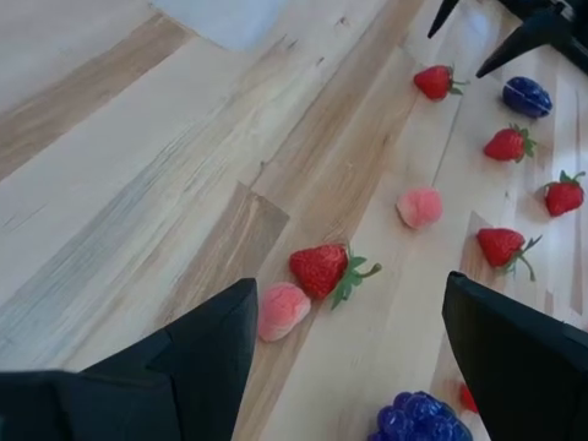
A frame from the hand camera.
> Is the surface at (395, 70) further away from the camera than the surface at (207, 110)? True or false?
True
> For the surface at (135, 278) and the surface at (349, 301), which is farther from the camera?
surface at (349, 301)
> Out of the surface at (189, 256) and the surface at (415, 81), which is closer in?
surface at (189, 256)
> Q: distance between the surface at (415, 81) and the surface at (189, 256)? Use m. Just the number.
0.293
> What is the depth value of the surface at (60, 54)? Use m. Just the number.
0.246
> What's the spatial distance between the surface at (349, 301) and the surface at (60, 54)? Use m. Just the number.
0.233
